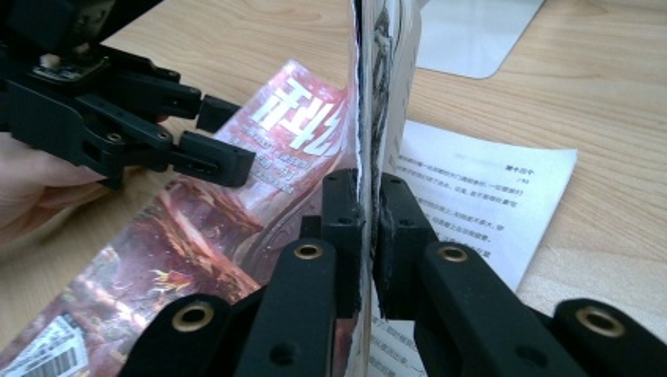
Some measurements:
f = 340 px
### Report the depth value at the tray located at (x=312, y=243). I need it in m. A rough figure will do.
This photo doesn't show any tray.

### At what distance from the camera does point (x=409, y=272) appear (m)? A rough figure will do.
Estimated at 0.07 m.

### Compute the depth of point (x=95, y=209) in camera coordinates. I need it in m. A rough figure will do.
Depth: 0.25 m.

### Where in the image can you see a white printed page?
(x=479, y=198)

